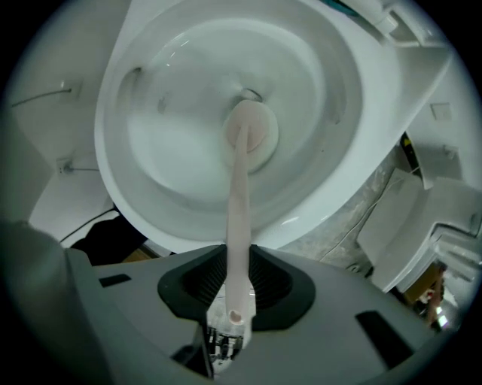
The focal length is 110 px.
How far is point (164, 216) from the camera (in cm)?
15.2
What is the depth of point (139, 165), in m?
0.167
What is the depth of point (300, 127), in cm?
14.2
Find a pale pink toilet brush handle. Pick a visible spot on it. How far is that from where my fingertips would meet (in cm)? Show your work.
Where the fingertips would meet: pixel (233, 243), depth ≈ 10.7 cm
Pale pink toilet brush handle: pixel (238, 231), depth ≈ 10.7 cm
Forward = object depth - fingertip depth = 10.7 - 10.7 = 0.0 cm
Right of the fingertips ≈ 0.5 cm
Down from the fingertips ≈ -1.2 cm
Distance = sqrt(forward^2 + right^2 + down^2) = sqrt(0.0^2 + 0.5^2 + (-1.2)^2) = 1.3 cm
